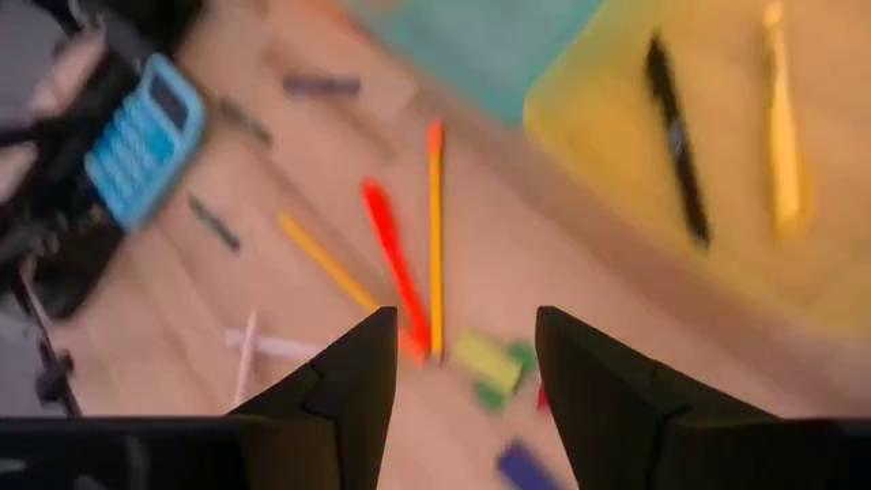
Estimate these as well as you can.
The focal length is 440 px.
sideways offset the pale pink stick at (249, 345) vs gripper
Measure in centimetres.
16.6 centimetres to the left
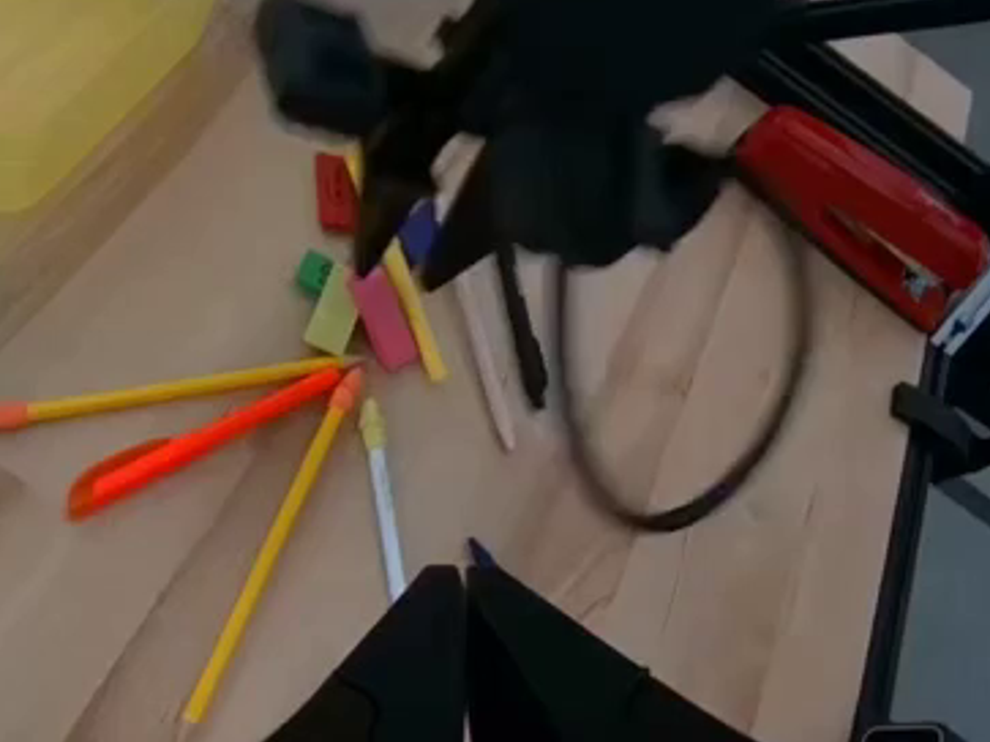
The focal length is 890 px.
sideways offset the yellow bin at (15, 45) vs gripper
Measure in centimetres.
19.7 centimetres to the left
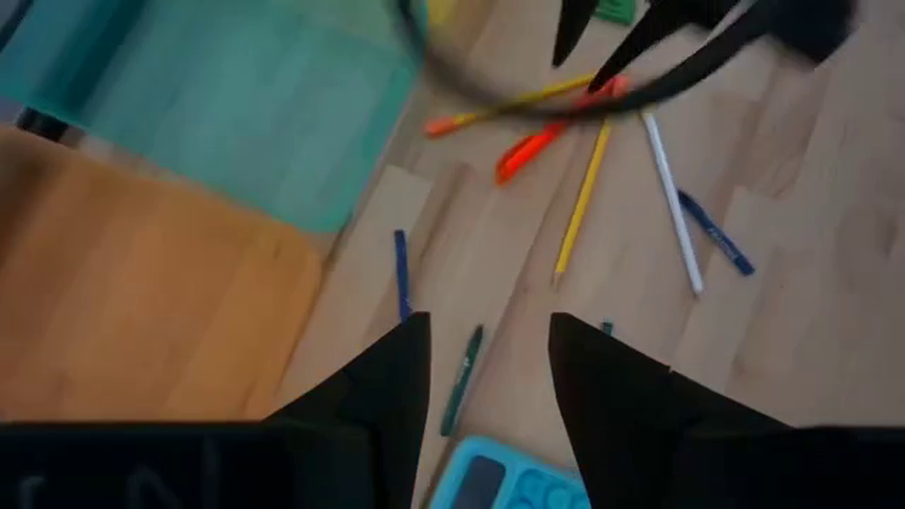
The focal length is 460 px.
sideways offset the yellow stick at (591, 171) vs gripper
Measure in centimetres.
10.1 centimetres to the right
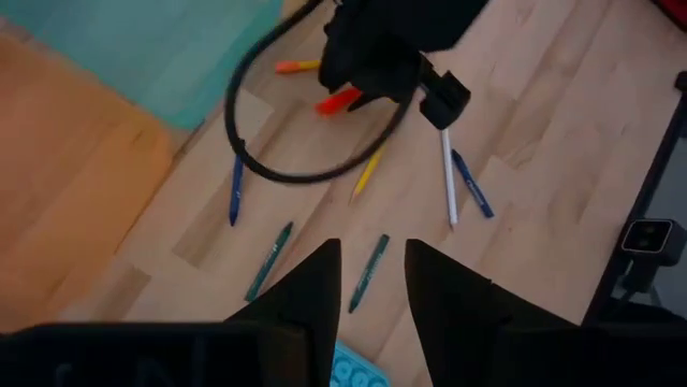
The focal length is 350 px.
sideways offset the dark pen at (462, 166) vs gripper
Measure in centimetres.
12.1 centimetres to the right
